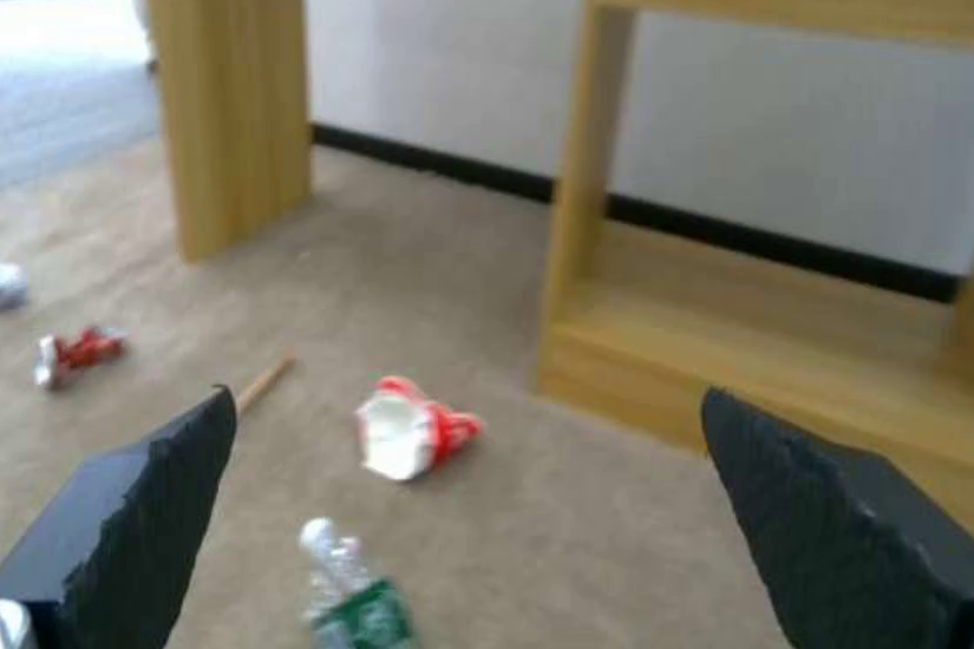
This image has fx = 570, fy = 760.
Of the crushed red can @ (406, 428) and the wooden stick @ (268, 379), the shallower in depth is the crushed red can.
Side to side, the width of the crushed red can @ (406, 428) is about 118 millimetres.
